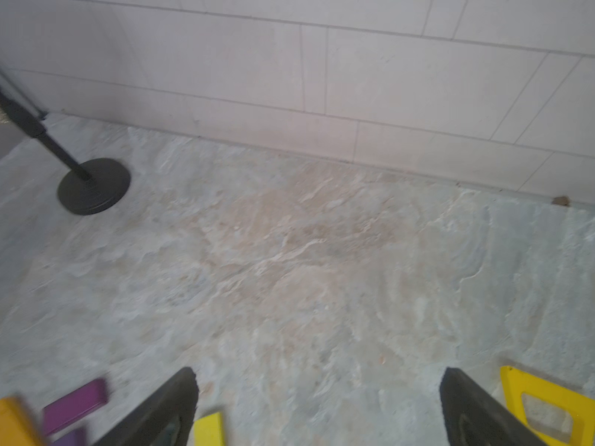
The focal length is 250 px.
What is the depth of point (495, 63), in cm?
32.8
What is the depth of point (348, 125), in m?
0.437
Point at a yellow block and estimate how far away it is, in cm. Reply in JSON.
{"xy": [208, 428], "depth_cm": 28.1}
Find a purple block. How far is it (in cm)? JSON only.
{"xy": [75, 404], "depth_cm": 29.3}
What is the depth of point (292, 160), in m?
0.490
